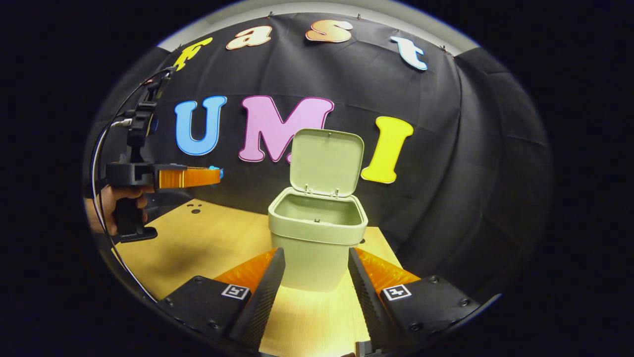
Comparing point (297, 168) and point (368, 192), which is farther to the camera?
point (368, 192)

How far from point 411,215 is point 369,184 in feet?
1.073

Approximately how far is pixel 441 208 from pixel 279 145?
784mm

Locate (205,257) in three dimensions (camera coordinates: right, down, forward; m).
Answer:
(-0.383, 0.285, 0.385)

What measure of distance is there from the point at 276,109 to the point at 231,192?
47.7cm

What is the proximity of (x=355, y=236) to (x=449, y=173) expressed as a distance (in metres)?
0.628

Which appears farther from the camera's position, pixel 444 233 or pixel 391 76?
pixel 444 233

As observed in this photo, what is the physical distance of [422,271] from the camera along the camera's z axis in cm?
57.2

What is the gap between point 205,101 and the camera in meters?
0.456

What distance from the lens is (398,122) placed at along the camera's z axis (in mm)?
504

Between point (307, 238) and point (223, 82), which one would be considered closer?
point (307, 238)

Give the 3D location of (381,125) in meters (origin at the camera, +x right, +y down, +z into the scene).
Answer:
(0.235, -0.243, 0.516)

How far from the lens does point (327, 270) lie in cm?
30.1

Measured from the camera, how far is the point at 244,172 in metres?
0.627

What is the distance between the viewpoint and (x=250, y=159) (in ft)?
1.939

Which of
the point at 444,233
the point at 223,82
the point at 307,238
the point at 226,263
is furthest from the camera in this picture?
the point at 444,233

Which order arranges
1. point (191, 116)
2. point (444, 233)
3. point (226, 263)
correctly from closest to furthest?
point (226, 263) → point (191, 116) → point (444, 233)

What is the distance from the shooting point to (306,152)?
417 millimetres

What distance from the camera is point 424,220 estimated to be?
652 mm

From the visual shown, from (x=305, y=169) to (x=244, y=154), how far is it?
30.7 centimetres

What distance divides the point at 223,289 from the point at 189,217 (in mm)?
783

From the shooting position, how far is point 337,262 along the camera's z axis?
291 mm

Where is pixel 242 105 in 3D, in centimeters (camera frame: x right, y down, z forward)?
(-28.3, -33.8, 49.0)
